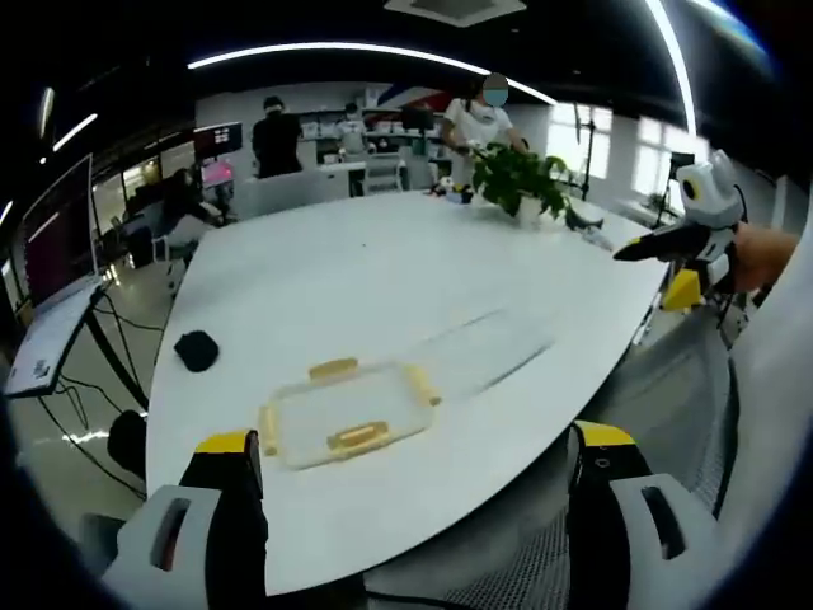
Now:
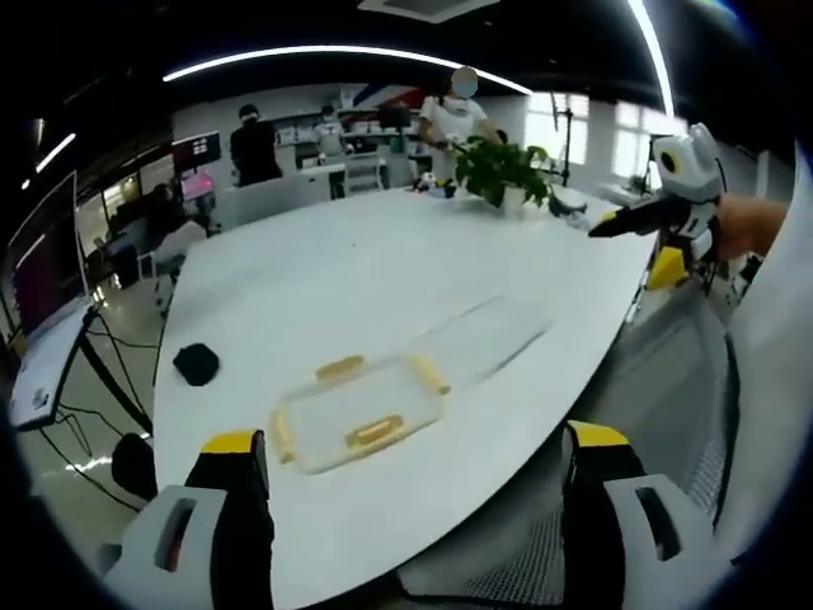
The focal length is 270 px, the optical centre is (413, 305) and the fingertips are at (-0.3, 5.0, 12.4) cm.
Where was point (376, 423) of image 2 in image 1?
[359, 428]
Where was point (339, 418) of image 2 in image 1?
[327, 419]
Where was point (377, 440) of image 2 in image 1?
[360, 444]
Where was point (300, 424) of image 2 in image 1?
[288, 421]
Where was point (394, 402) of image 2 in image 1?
[383, 408]
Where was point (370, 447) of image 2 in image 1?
[353, 450]
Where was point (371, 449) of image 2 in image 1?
[354, 452]
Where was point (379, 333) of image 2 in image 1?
[378, 337]
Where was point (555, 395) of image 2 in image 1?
[552, 414]
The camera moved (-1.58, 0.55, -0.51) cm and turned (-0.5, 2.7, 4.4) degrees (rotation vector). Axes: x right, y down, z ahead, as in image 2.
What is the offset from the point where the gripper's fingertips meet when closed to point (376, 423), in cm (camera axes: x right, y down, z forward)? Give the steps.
In image 1: (359, 428)
Lens distortion: too large to triangulate
Depth by eye ≈ 23.3 cm
Right of the camera ≈ -3.4 cm
Down from the camera ≈ 11.0 cm
From the fingertips = (right, down, depth) − fingertips = (-3.4, 11.0, 23.3) − (-0.3, 5.0, 12.4) = (-3.1, 6.0, 10.9) cm
Is that point where the fingertips would close? no
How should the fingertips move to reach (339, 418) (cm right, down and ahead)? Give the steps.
In image 1: (327, 419)
Lens distortion: too large to triangulate
Depth by eye ≈ 27.1 cm
Right of the camera ≈ -8.1 cm
Down from the camera ≈ 12.4 cm
From the fingertips = (right, down, depth) − fingertips = (-8.1, 12.4, 27.1) − (-0.3, 5.0, 12.4) = (-7.8, 7.4, 14.7) cm
Is that point where the fingertips would close? no
